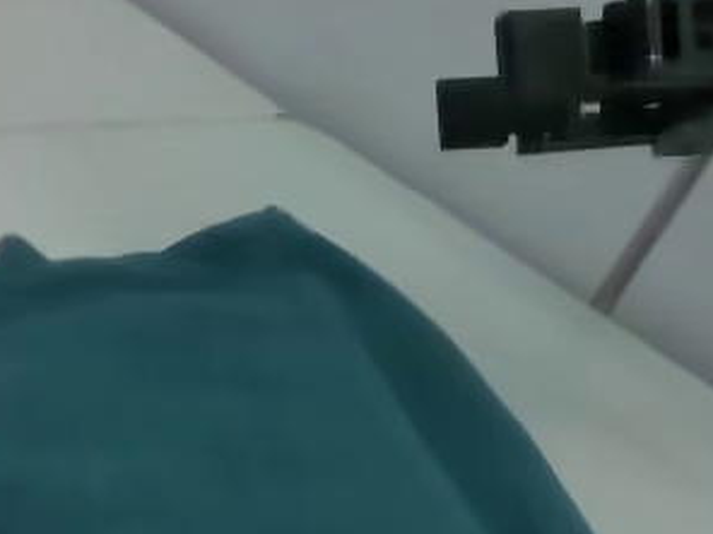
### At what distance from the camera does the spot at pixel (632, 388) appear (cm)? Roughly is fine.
Roughly 66 centimetres

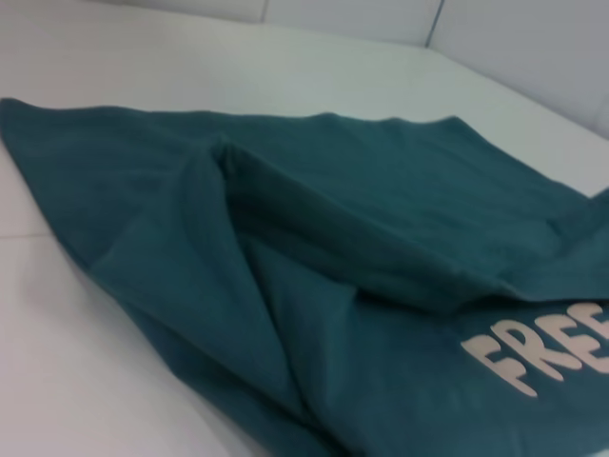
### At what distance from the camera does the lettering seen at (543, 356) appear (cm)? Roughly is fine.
Roughly 35 centimetres

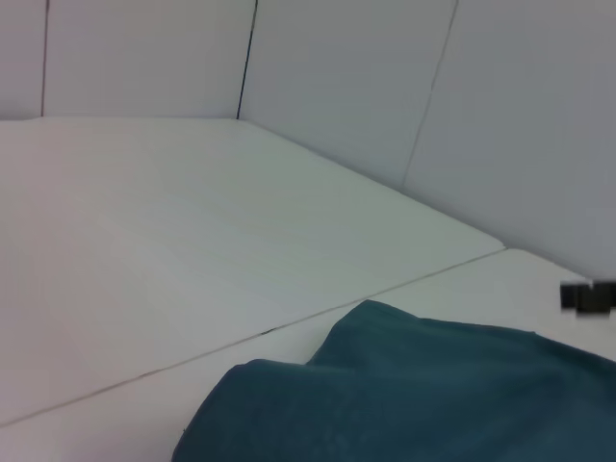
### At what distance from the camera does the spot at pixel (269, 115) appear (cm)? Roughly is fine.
Roughly 110 centimetres

